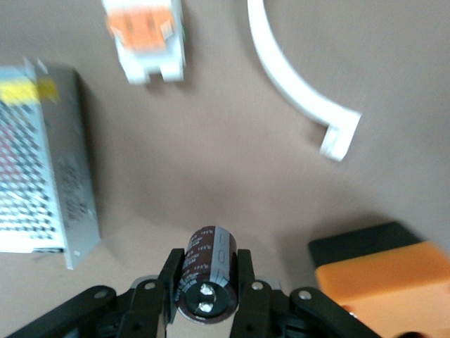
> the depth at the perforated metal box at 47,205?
That's 16.2 cm.
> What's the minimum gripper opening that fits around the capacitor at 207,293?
2.6 cm
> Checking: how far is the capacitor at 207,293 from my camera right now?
It's about 12.4 cm away.
